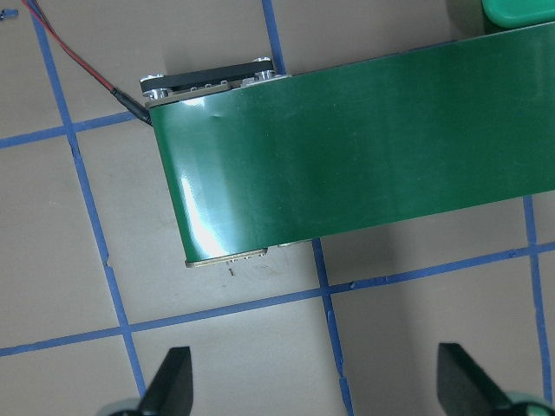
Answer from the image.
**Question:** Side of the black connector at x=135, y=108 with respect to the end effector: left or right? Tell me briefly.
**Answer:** Going by the photo, left.

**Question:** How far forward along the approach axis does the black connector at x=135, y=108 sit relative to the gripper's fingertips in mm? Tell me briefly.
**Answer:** 284 mm ahead.

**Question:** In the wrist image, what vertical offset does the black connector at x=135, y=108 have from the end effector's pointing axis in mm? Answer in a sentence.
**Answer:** That's 134 mm up, gripper frame.

